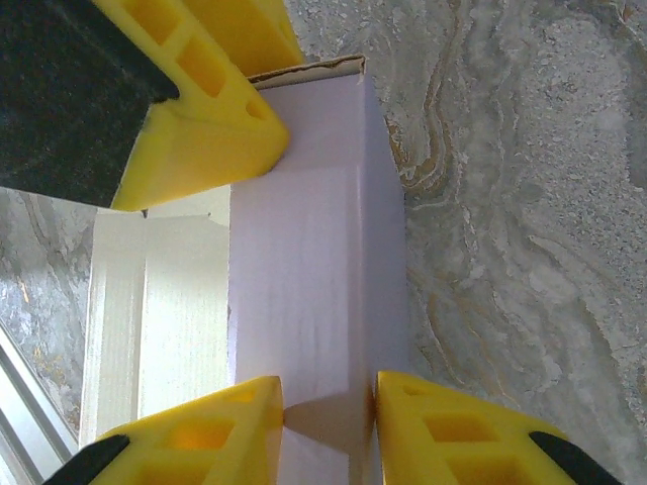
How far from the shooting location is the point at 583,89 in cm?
21.3

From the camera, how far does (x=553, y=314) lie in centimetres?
20.4

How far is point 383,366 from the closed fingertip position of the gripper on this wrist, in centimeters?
2.7

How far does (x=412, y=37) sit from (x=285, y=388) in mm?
229

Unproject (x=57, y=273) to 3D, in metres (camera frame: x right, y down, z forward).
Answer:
(-0.203, 0.023, 0.297)

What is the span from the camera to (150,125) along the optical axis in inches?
2.68

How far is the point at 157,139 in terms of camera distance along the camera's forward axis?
2.78 inches

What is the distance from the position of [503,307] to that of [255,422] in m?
0.179

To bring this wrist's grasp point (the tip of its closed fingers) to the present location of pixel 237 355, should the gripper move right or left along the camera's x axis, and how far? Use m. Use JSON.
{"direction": "left", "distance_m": 0.023}

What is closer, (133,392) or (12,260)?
(133,392)

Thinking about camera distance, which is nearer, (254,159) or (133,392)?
(254,159)

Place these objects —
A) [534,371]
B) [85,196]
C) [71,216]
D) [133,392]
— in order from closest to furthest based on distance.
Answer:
[85,196] → [534,371] → [133,392] → [71,216]

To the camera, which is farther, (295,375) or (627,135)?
(627,135)

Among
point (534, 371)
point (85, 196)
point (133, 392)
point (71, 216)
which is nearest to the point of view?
point (85, 196)

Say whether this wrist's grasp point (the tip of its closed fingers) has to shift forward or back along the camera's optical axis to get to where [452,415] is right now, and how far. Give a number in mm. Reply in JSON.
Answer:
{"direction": "back", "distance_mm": 22}

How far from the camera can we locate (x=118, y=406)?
26.8 centimetres

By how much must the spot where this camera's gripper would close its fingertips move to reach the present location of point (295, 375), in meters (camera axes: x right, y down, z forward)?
(-0.008, -0.004, 0.000)

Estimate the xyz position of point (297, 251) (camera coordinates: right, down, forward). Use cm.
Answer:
(-0.7, 0.2, 9.7)

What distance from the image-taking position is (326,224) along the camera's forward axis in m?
0.096

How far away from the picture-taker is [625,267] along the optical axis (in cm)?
19.8

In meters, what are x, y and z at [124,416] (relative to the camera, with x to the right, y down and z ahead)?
(-0.136, 0.118, 0.266)

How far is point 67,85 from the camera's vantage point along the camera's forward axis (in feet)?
0.203

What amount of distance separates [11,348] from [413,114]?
34.0 centimetres

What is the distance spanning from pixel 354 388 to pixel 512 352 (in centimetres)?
15.2

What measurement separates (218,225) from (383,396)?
0.671 feet

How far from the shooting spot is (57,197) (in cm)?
8.3

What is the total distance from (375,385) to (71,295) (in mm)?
282
